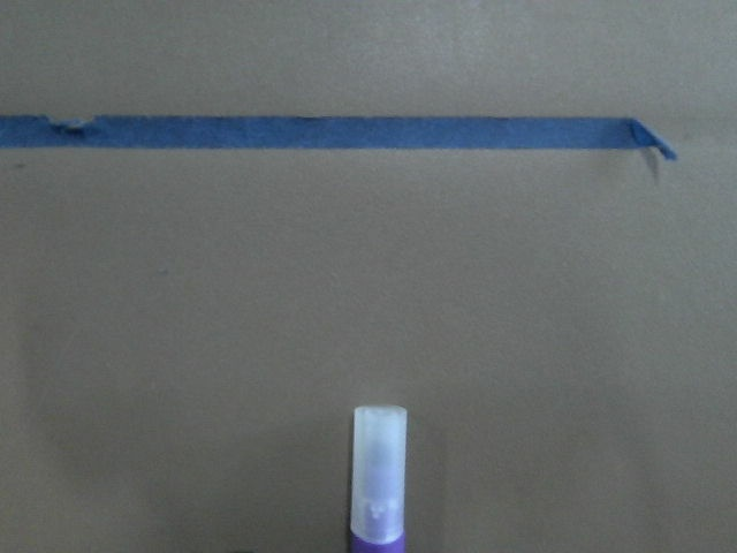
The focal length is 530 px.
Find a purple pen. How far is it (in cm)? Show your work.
Location: (380, 425)
Edges: (352, 478), (403, 479)
Size in the image = √((403 - 352)² + (479 - 478)²) = 51 px
True size ≈ 1.5 cm
Depth = focal length · true size / size in the image = 530 · 1.5 / 51 = 15.6 cm
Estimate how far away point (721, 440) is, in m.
0.170
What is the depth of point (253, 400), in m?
0.165
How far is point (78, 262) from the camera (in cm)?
16.4
